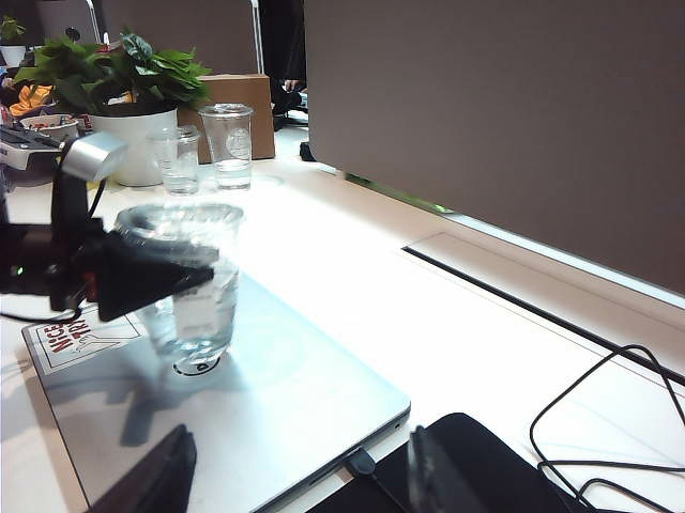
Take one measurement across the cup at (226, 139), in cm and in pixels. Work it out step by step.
Real size ≈ 15.2 cm
Opposite edges: (226, 104), (226, 187)
Size in the image = 187 - 104 = 83 px
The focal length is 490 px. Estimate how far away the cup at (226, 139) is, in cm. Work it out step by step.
Depth = focal length * real size / size in the image = 490 * 15.2 / 83 = 89.7 cm
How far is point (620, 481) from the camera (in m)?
0.345
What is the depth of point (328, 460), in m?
0.338
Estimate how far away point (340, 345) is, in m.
0.454
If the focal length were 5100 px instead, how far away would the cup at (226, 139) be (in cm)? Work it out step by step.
Depth = focal length * real size / size in the image = 5100 * 15.2 / 83 = 934.0 cm
